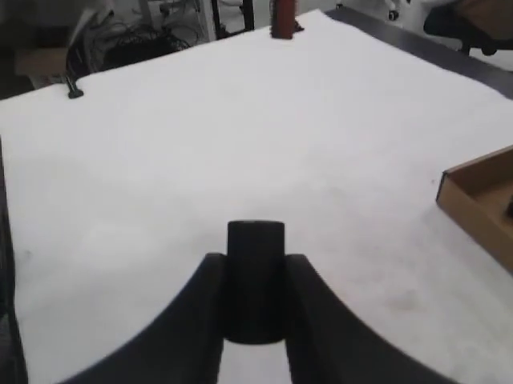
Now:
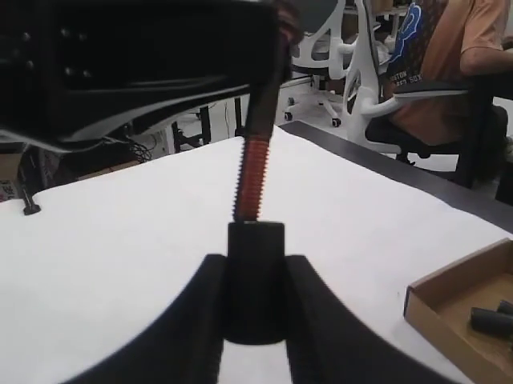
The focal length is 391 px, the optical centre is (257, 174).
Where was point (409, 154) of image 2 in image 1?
[471, 50]
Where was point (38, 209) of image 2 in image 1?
[81, 93]
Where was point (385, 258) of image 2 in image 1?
[426, 148]
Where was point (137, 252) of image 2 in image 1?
[176, 135]
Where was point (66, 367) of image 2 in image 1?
[116, 229]
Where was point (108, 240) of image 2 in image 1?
[149, 124]
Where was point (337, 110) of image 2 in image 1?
[395, 1]
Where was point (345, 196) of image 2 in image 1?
[391, 86]
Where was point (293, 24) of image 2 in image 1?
moved
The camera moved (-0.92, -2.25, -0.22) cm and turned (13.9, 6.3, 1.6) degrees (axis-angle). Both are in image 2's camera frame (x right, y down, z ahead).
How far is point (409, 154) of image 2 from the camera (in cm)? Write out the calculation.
Same point in image 1: (471, 50)
Lens distortion: small
Corrected for the turn = (471, 50) rotated by (-13.9, -6.3, -1.6) degrees = (408, 148)
Disparity in y = 148 - 154 = -6 px, too small to triangulate
Depth by eye: about 199.7 cm
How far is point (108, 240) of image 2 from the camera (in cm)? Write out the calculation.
Same point in image 1: (149, 124)
Lens distortion: small
Corrected for the turn = (149, 124) rotated by (-13.9, -6.3, -1.6) degrees = (101, 223)
Disparity in y = 223 - 240 = -17 px
Pixels from centre = 223 - 174 = 49 px
Depth = (focal length * move down - pixels from centre * move ahead) / disparity = (391 * (-2.25) - 49 * (-0.22)) / (-17) = (-879.75 - (-10.78)) / (-17) = -868.97 / (-17) = 51.1 cm
